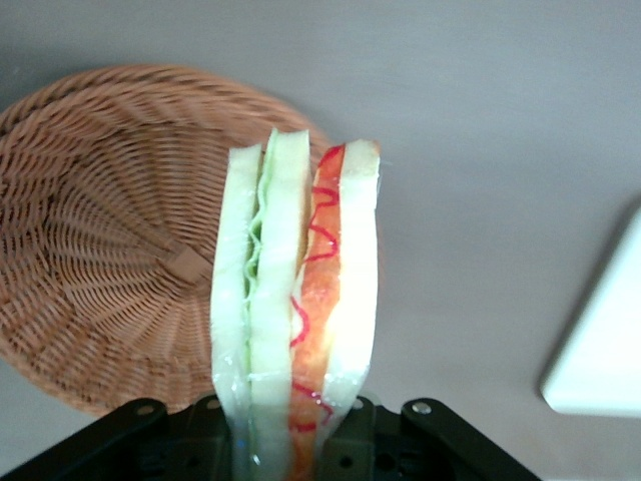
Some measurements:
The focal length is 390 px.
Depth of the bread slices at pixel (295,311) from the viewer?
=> It's roughly 101 mm from the lens.
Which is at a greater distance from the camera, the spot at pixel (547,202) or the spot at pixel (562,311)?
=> The spot at pixel (562,311) is the farther one.
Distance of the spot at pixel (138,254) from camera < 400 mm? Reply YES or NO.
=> YES.
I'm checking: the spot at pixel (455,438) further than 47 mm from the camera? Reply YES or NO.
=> YES.
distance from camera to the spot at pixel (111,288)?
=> It's 317 mm away.
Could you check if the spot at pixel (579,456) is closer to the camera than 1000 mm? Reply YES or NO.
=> YES.
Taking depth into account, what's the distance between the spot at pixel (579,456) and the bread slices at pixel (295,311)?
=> Best guess: 605 mm.
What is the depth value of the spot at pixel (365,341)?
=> Its depth is about 100 mm.
